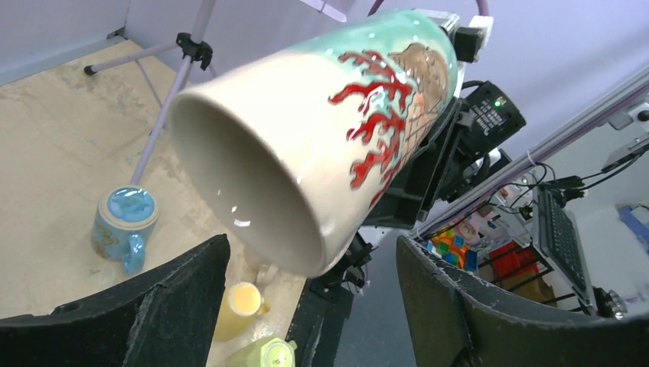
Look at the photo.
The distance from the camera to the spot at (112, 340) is 0.07 m.
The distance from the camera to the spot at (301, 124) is 0.11 m.
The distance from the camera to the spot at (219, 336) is 0.55 m.
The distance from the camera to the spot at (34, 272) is 0.48 m.
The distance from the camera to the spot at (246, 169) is 0.16 m.
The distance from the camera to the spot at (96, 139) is 0.65 m.
